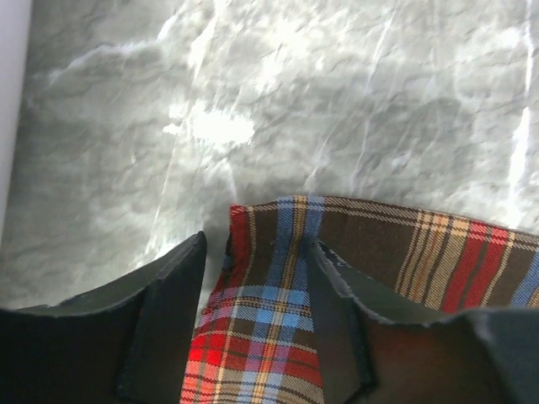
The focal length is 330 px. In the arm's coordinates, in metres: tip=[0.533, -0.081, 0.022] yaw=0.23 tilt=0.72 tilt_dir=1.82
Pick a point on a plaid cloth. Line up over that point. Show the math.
Plaid cloth: at (450, 263)
Going straight down, the gripper lands at: (255, 241)
Error right in the image ≈ 0.090 m
Error up in the image ≈ -0.008 m
Image right, in the arm's axes = (cos(yaw), sin(yaw)) = (cos(0.23), sin(0.23)) = (0.974, 0.228)
Image up, in the arm's axes = (-sin(yaw), cos(yaw)) = (-0.228, 0.974)
Move = error right * image right + error up * image up = 0.090 * (0.974, 0.228) + (-0.008) * (-0.228, 0.974) = (0.089, 0.013) m
Goal = tip + move = (0.533, -0.081) + (0.089, 0.013) = (0.622, -0.068) m
Length of the move = sqrt(0.089^2 + 0.013^2) = 0.090 m
Lined up to begin with (within 0.02 m)? 0.090 >= 0.02, so no
